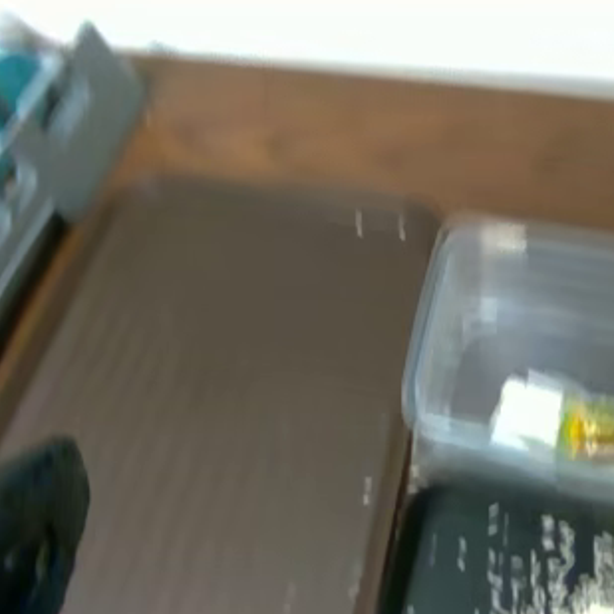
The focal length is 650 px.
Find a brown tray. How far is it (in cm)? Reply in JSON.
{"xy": [217, 372], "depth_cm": 46.9}
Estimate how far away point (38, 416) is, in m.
0.462
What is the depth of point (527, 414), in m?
0.410
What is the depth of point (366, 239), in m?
0.520
